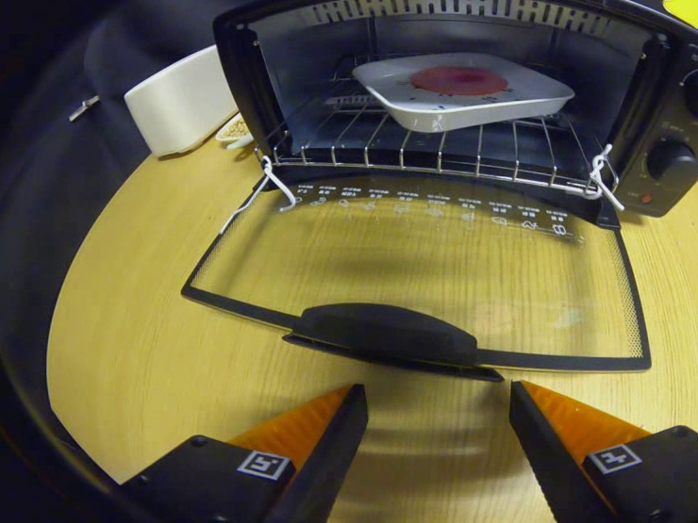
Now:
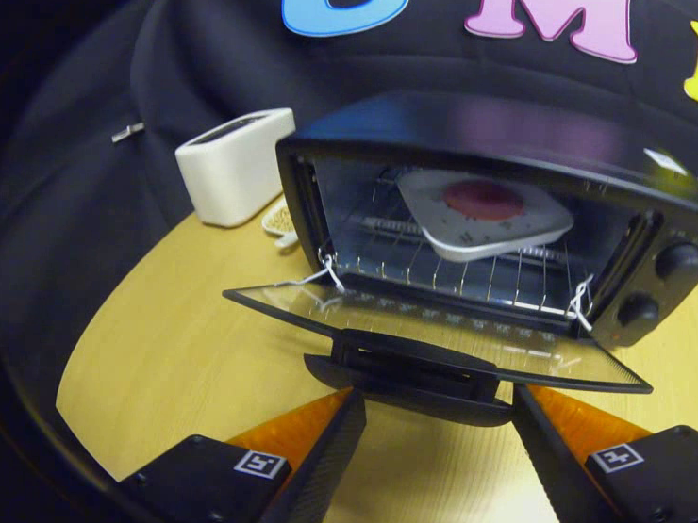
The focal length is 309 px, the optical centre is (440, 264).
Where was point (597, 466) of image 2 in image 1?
on the gripper
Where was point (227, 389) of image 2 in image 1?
[183, 328]
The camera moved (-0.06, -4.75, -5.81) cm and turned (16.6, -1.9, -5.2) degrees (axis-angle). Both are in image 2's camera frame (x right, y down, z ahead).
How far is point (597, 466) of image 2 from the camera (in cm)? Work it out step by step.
In image 1: it moves with the camera, so can't triangulate
Estimated depth: about 6.2 cm
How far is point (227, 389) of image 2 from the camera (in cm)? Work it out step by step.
In image 1: (183, 328)
Lens distortion: too large to triangulate
Estimated depth: about 21.5 cm
